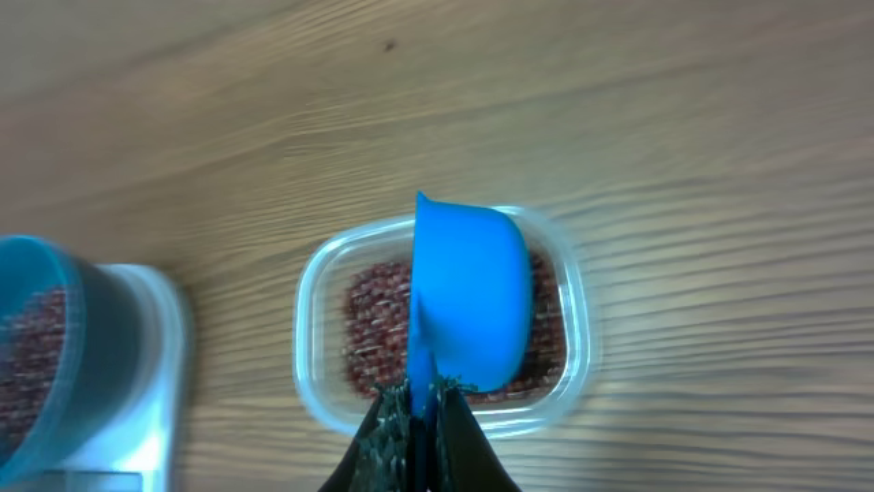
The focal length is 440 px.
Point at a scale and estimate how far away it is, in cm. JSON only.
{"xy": [123, 462], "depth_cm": 32.4}
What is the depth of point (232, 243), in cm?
37.8
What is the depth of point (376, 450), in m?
0.064
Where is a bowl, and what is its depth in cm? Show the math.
Location: (99, 356)
Edge pixels: (69, 256), (69, 454)
Apparent span = 454 − 256 = 198 px
Actual span ≈ 12.9 cm
Distance from the camera = focal length × actual span ÷ apparent span = 440 × 12.9 ÷ 198 = 28.7 cm
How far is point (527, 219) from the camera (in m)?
0.232
